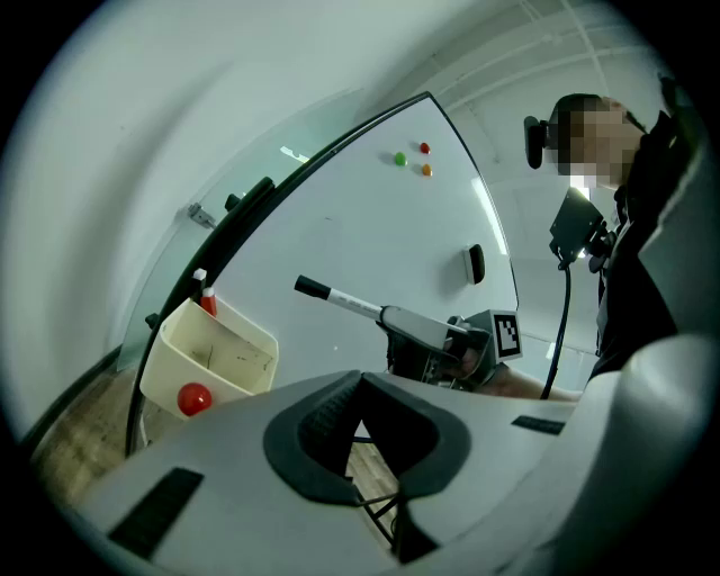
<question>closer to camera: the point at (x=460, y=302) or the marker @ (x=338, y=299)?</question>
<answer>the marker @ (x=338, y=299)</answer>
<question>camera to the red cap @ (x=207, y=299) distance pls</question>
<answer>0.144 metres</answer>
<question>depth of the tray @ (x=219, y=360)</question>
<answer>0.152 metres</answer>
<question>Of the point at (x=350, y=169) and the point at (x=438, y=257), which one is farther from the camera?</question>
<answer>the point at (x=438, y=257)</answer>
